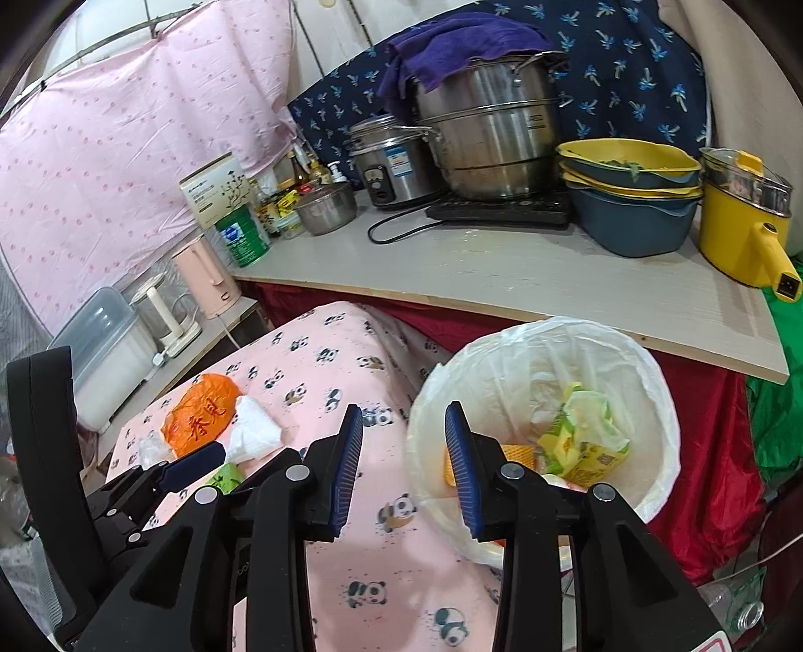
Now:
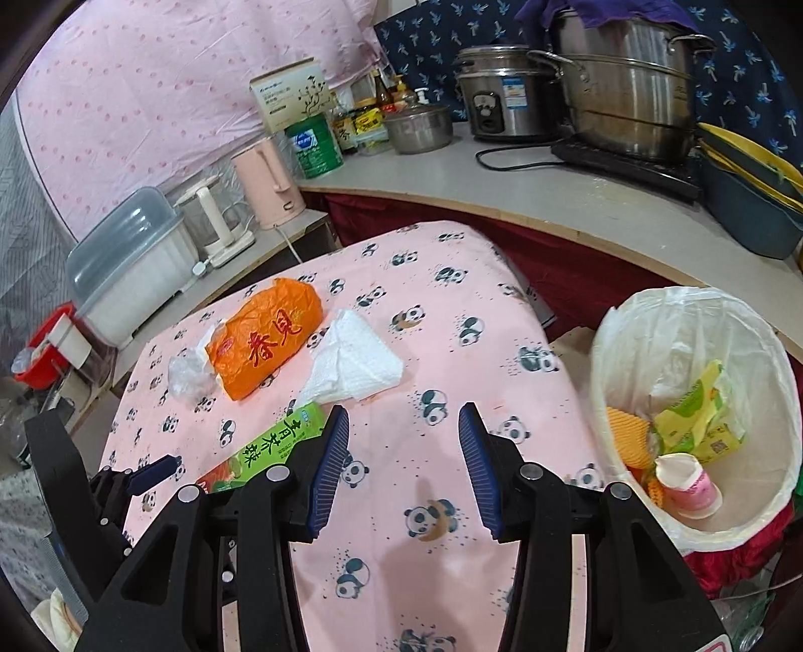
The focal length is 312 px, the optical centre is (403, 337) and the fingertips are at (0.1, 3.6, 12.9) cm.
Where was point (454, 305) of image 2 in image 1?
[325, 380]
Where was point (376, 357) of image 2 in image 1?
[263, 428]
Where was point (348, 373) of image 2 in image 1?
[247, 441]
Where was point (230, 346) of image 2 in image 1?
[177, 428]
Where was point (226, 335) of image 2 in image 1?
[173, 419]
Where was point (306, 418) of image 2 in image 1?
[226, 473]
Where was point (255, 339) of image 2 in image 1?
[193, 421]
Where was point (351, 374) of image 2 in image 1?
[249, 441]
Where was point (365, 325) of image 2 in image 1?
[256, 406]
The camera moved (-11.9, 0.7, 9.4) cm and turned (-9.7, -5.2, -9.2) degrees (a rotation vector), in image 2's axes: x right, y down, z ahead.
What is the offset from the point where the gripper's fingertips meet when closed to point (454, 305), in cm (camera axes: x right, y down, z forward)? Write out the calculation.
In image 1: (325, 380)
Lens distortion: small
Corrected for the turn = (325, 380) rotated by (9.7, 5.2, 9.2) degrees = (353, 316)
Parallax in x = 353 - 454 = -101 px
Pixels from centre = 353 - 403 = -50 px
Depth = (focal length × move right - pixels from centre × move ahead) / parallax = (312 × (-11.9) - (-50) × 9.4) / (-101) = (-3712.8 - (-470)) / (-101) = -3242.8 / (-101) = 32.1 cm
Right of the camera = (x - centre x) × depth / focal length = (454 - 403) × 32.1 / 312 = 5.2 cm
Down from the camera = (y - centre y) × depth / focal length = (305 - 337) × 32.1 / 312 = -3.3 cm
From the fingertips = (right, down, depth) - fingertips = (5.2, -3.3, 32.1) - (0.1, 3.6, 12.9) = (5.1, -6.9, 19.2) cm
Would closing now pinch that exact spot? no
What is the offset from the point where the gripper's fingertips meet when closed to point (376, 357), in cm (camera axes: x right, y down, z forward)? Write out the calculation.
In image 1: (263, 428)
Lens distortion: too large to triangulate
Depth ≈ 25.2 cm
Right of the camera = (x - centre x) × depth / focal length = (376 - 403) × 25.2 / 312 = -2.2 cm
Down from the camera = (y - centre y) × depth / focal length = (357 - 337) × 25.2 / 312 = 1.6 cm
From the fingertips = (right, down, depth) - fingertips = (-2.2, 1.6, 25.2) - (0.1, 3.6, 12.9) = (-2.3, -2.0, 12.3) cm
Would closing now pinch that exact spot? no
